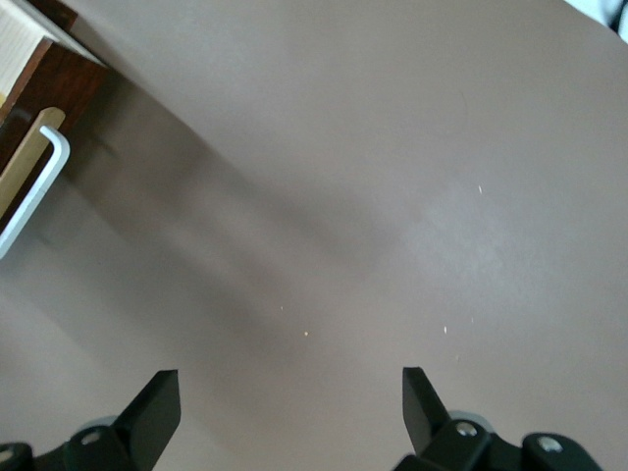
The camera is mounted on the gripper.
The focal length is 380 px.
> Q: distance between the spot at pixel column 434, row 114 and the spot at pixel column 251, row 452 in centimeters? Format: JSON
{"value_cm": 50.6}
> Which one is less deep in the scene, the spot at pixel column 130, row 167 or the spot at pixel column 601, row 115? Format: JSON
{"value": "spot at pixel column 601, row 115"}
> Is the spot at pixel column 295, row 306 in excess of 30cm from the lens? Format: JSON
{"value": true}
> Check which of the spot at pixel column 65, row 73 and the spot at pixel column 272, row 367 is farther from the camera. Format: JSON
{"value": "spot at pixel column 272, row 367"}
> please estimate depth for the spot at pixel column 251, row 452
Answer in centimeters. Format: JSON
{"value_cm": 52.3}
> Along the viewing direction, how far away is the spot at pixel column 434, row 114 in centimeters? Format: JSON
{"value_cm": 44.9}
